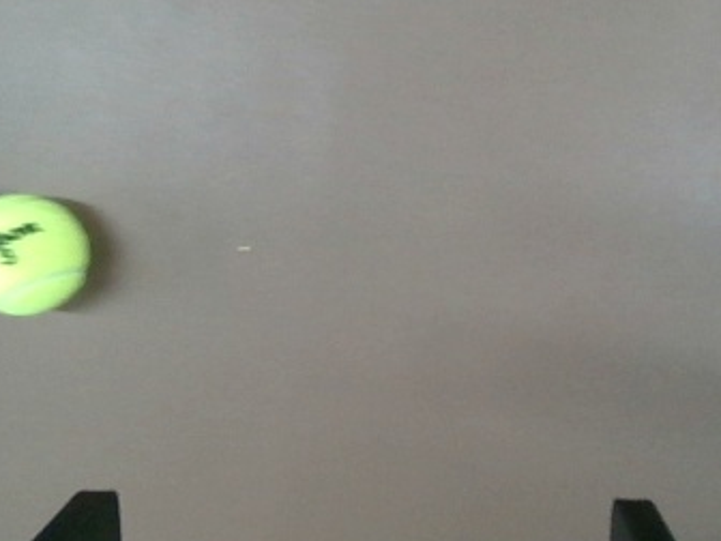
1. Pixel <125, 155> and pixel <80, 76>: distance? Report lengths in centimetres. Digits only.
5.4
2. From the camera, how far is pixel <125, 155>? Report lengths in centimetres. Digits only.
51.1
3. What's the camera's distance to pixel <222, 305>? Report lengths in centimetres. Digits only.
52.1
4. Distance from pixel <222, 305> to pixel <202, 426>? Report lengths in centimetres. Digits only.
7.8
